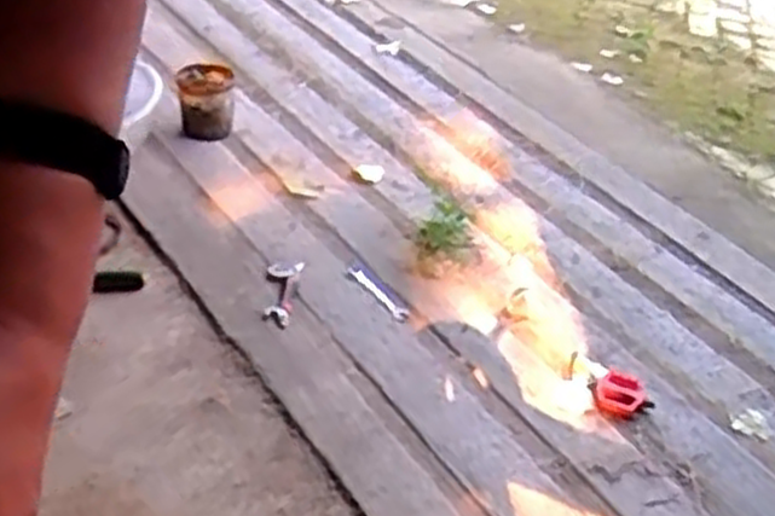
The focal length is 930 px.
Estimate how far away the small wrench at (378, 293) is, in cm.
167.4
